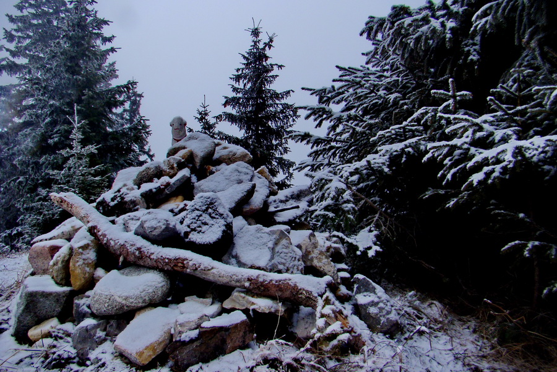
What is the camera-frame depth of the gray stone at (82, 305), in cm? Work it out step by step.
Opposite edges: (91, 291), (77, 324)
Actual size parallel to the image plane ≈ 44.0 cm
Size in pixels = √((91 - 77)² + (324 - 291)²) = 36 px
Focal length ≈ 240 px
Depth = focal length · actual size / size in pixels = 240 · 44.0 / 36 = 293.3 cm
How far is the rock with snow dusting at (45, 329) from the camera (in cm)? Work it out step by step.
Opposite edges: (28, 337), (59, 321)
Actual size parallel to the image plane ≈ 39.7 cm
Size in pixels = √((59 - 28)² + (337 - 321)²) = 35 px
Depth = focal length · actual size / size in pixels = 240 · 39.7 / 35 = 272.2 cm
